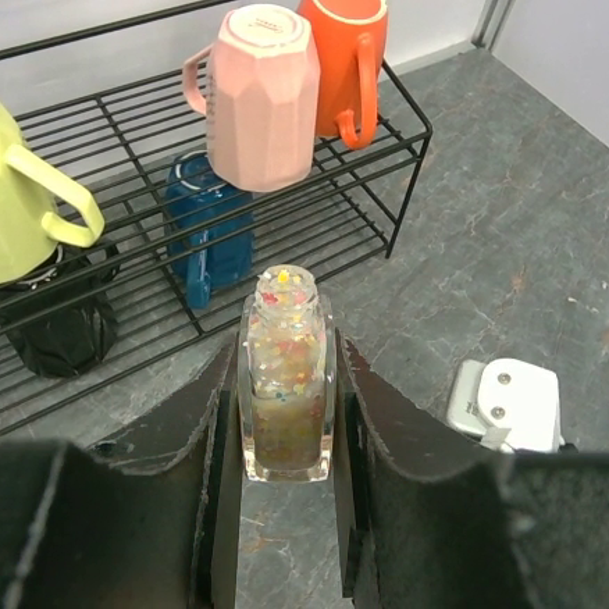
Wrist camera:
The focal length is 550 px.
the depth move for the black mug at <71, 338> to reach the small pale polish bottle at <287, 334>, relative to the camera, is closer
The side of the image the small pale polish bottle at <287, 334> must move toward to reach the black mug at <71, 338> is the left.
